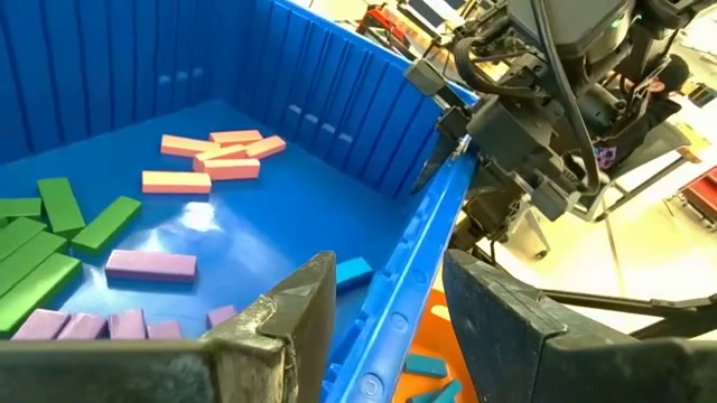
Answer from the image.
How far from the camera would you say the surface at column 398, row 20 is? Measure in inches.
82 in
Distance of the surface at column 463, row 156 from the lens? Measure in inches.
11 in
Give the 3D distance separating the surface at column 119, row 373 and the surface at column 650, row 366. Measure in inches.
2 in
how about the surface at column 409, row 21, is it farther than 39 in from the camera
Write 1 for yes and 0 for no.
1
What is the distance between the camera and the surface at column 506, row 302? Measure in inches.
3 in
